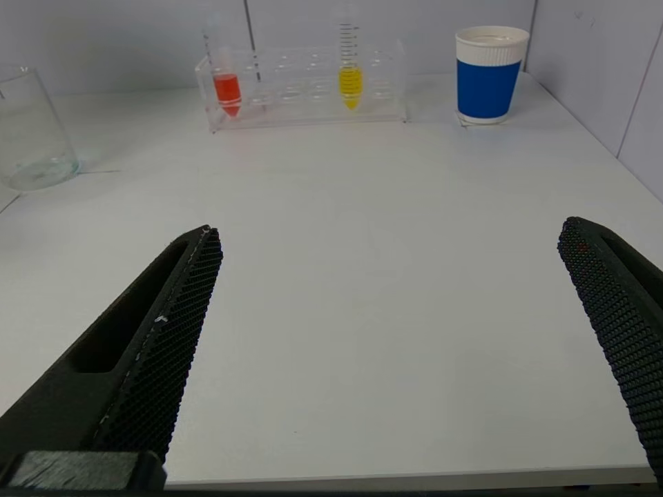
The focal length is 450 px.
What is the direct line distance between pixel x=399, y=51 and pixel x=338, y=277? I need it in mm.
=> about 373 mm
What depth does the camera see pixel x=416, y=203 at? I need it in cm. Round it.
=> about 39 cm
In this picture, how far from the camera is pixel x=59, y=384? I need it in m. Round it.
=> about 0.08 m
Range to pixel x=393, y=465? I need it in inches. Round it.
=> about 8 in
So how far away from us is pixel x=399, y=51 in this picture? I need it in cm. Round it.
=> about 57 cm
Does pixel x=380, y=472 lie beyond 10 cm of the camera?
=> yep
